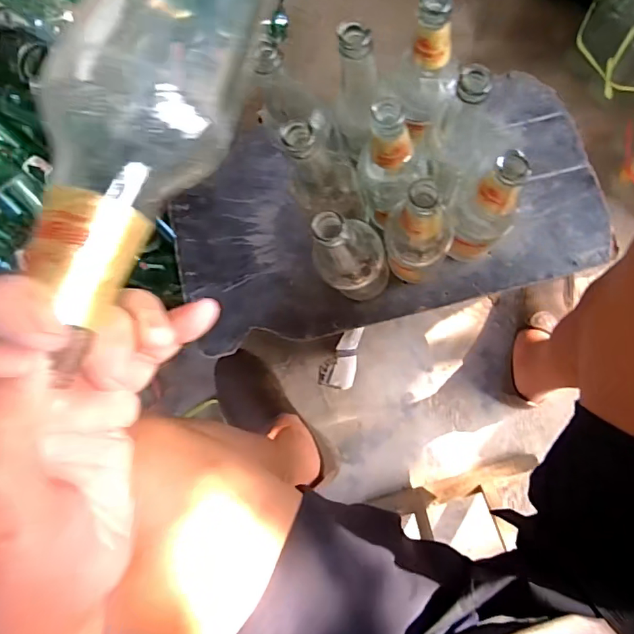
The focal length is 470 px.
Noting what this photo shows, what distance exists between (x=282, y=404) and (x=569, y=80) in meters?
0.778

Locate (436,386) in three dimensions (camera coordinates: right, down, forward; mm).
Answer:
(213, 118, 798)

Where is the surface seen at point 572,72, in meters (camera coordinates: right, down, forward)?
(0.479, -0.461, 0.764)

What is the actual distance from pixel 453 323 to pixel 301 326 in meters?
0.314

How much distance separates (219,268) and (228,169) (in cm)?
13.4

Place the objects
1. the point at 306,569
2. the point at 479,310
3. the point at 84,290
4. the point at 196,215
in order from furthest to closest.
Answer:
the point at 479,310, the point at 196,215, the point at 306,569, the point at 84,290

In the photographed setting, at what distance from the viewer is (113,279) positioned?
0.197 m

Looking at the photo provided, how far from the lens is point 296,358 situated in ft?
2.747

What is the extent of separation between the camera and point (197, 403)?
0.895 metres

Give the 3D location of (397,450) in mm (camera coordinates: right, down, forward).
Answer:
(144, 224, 804)

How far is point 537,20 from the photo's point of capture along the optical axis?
2.636 ft

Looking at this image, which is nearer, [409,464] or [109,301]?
[109,301]

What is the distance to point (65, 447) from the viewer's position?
0.696 ft

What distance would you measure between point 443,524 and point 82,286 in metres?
0.778

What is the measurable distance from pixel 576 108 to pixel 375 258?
64.8 centimetres

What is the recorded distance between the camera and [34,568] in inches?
6.44

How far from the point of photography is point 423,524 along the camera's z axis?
726 millimetres

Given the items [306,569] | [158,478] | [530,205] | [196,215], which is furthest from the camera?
[196,215]

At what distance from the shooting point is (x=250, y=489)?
401 mm

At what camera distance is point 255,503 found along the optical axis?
1.294ft

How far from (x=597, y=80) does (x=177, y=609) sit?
3.118 feet

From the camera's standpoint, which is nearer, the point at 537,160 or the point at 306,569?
the point at 306,569

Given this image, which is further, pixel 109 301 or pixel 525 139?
pixel 525 139
